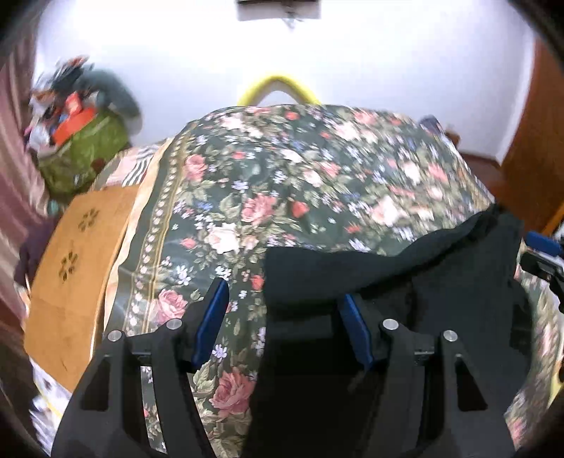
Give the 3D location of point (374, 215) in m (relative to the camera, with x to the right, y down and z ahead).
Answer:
(0.130, -0.017, 0.289)

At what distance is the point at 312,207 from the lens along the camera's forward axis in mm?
320

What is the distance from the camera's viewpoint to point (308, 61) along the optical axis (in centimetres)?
89.9

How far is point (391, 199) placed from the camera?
0.296 meters

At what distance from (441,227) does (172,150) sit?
1.654 feet

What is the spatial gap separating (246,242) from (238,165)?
0.497ft

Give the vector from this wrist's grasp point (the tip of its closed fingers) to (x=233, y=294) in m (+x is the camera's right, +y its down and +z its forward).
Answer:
(-0.063, 0.051, 0.130)

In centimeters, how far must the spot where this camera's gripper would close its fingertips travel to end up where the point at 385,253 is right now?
13.8

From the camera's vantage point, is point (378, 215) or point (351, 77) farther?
point (351, 77)

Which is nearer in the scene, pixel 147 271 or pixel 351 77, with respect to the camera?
pixel 147 271

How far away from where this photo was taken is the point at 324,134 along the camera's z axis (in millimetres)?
447

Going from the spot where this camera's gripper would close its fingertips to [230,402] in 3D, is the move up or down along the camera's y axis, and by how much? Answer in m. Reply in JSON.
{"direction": "down", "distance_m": 0.142}

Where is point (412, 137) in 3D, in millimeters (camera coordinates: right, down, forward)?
(301, -209, 408)

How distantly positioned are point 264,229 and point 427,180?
35.2 cm

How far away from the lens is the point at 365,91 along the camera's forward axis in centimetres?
102.6

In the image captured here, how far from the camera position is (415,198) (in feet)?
0.935

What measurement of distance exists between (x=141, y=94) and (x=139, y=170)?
83.4 centimetres

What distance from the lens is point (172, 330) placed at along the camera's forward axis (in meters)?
0.068

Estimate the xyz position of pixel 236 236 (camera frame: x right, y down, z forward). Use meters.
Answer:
(-0.075, 0.015, 0.340)

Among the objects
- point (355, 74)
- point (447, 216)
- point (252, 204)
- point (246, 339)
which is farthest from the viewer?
point (355, 74)

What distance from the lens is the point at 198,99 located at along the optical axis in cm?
102.3

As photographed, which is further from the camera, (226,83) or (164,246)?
(226,83)

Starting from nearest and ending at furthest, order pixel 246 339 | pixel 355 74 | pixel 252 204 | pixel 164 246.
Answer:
pixel 246 339, pixel 164 246, pixel 252 204, pixel 355 74

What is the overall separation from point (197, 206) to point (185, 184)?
6.1 centimetres

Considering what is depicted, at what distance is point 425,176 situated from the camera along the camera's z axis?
0.382m

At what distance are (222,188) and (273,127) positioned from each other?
0.581 feet

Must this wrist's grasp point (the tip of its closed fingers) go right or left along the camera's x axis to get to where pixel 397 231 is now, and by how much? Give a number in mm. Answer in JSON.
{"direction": "right", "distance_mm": 142}
